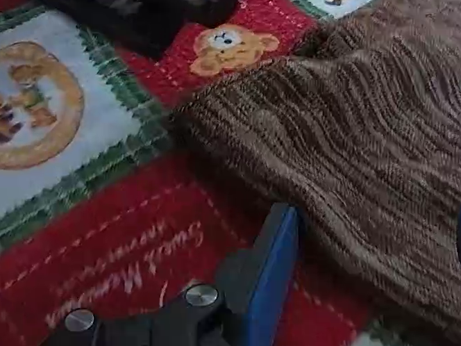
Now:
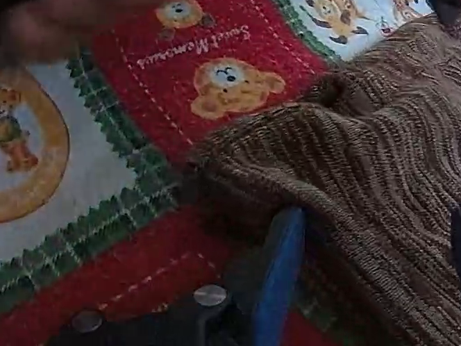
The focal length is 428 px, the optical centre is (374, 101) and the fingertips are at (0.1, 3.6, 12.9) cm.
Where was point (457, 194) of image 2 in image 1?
[441, 129]
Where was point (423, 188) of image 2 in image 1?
[403, 123]
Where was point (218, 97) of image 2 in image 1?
[215, 57]
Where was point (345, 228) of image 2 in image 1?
[320, 153]
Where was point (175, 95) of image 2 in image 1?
[176, 59]
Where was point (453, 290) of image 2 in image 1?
[442, 217]
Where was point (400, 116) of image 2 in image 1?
[373, 58]
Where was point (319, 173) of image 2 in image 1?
[301, 113]
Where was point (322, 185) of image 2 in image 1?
[304, 124]
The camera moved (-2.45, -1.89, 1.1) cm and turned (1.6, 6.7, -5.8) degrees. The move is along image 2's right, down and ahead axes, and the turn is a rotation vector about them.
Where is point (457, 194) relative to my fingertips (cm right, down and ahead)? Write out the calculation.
In image 1: (441, 129)
Lens distortion: small
Corrected for the turn = (441, 129) rotated by (-1.6, -6.7, 5.8) degrees = (387, 145)
Shift in x = 387 - 457 = -70 px
Pixels from centre = 387 - 374 = 13 px
Depth = (focal length × move right - pixels from centre × move ahead) / shift = (428 × (-2.45) - 13 × 1.1) / (-70) = (-1048.6 - 14.3) / (-70) = -1062.9 / (-70) = 15.2 cm
Right of the camera = (x - centre x) × depth / focal length = (457 - 374) × 15.2 / 428 = 2.9 cm
Down from the camera = (y - centre y) × depth / focal length = (194 - 101) × 15.2 / 428 = 3.3 cm
From the fingertips = (right, down, depth) - fingertips = (2.9, 3.3, 15.2) - (0.1, 3.6, 12.9) = (2.8, -0.3, 2.3) cm
Between the fingers? no
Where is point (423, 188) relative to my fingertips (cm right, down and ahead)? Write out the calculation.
In image 1: (403, 123)
Lens distortion: small
Corrected for the turn = (403, 123) rotated by (-1.6, -6.7, 5.8) degrees = (350, 135)
Shift in x = 350 - 423 = -73 px
Pixels from centre = 350 - 374 = -24 px
Depth = (focal length × move right - pixels from centre × move ahead) / shift = (428 × (-2.45) - (-24) × 1.1) / (-73) = (-1048.6 - (-26.4)) / (-73) = -1022.2 / (-73) = 14.0 cm
Right of the camera = (x - centre x) × depth / focal length = (423 - 374) × 14.0 / 428 = 1.6 cm
Down from the camera = (y - centre y) × depth / focal length = (188 - 101) × 14.0 / 428 = 2.8 cm
From the fingertips = (right, down, depth) - fingertips = (1.6, 2.8, 14.0) - (0.1, 3.6, 12.9) = (1.5, -0.8, 1.1) cm
Between the fingers? maybe
